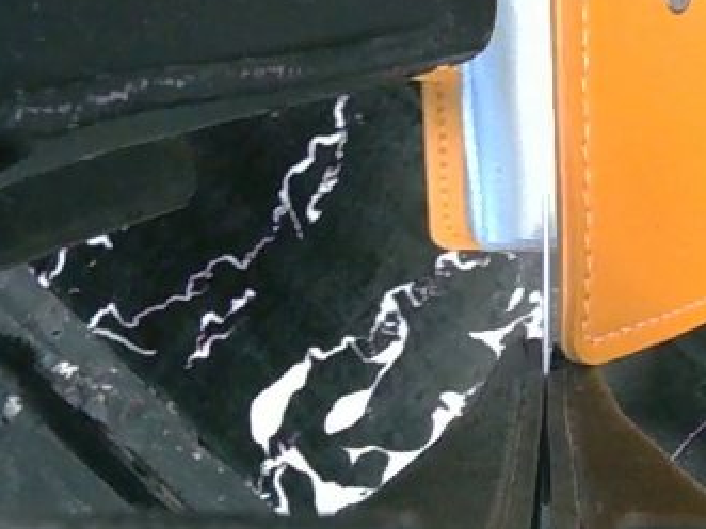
The z-distance from the camera to the spot at (355, 133) is 8.4 inches.
A string stretched from the spot at (419, 491) to the spot at (103, 67) would measure 1.9 inches.
In the depth comparison of the spot at (562, 406) and the spot at (150, 250), the closer one is the spot at (562, 406).
Along the camera's viewing axis, the spot at (103, 67) is 3.6 inches out.
Comparing how far the spot at (231, 440) and the spot at (419, 491) are from the camera, the farther is the spot at (231, 440).
Seen from the camera, the spot at (92, 150) lies at a depth of 3.6 inches.
